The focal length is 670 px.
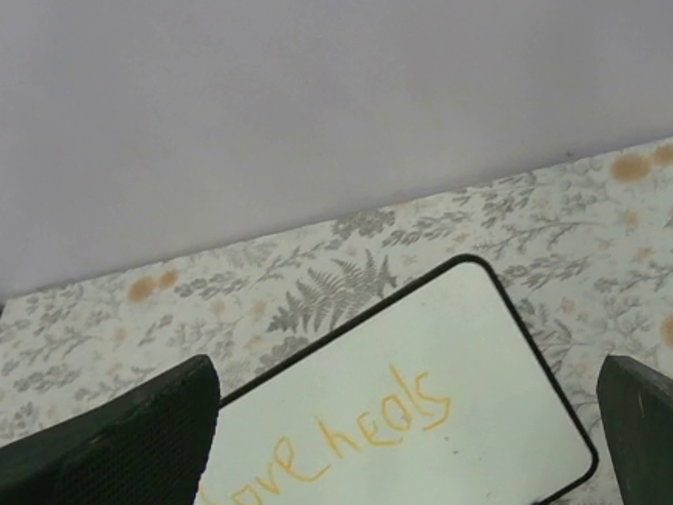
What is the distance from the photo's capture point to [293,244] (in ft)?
2.696

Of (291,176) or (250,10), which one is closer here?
(250,10)

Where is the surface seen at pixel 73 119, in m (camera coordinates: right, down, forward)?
(-0.265, -0.134, 0.719)

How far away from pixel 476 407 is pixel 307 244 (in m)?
0.385

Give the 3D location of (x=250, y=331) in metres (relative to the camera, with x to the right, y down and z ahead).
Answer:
(-0.096, 0.091, 0.768)

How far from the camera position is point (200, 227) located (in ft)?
2.787

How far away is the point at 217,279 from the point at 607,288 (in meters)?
0.463

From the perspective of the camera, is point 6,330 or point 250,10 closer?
point 250,10

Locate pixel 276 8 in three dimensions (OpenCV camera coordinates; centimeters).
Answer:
(-5.1, -21.3, 60.5)

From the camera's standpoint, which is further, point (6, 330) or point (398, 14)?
point (6, 330)

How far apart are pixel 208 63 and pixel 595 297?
16.85 inches

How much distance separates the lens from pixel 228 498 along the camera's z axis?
0.486 metres

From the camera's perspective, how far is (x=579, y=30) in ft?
1.965

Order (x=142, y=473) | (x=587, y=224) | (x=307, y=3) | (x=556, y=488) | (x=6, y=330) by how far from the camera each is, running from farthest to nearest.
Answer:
(x=6, y=330)
(x=587, y=224)
(x=307, y=3)
(x=556, y=488)
(x=142, y=473)

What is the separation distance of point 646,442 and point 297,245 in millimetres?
710

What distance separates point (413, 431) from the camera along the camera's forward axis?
0.477 meters

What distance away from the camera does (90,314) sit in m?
0.901

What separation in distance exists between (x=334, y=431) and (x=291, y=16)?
1.199 ft

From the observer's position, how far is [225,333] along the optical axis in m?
0.781

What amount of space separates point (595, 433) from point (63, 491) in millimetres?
527

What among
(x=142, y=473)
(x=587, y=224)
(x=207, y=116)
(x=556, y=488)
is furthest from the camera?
(x=207, y=116)

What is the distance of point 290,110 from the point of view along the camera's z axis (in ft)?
2.279

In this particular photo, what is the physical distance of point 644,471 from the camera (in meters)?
0.114
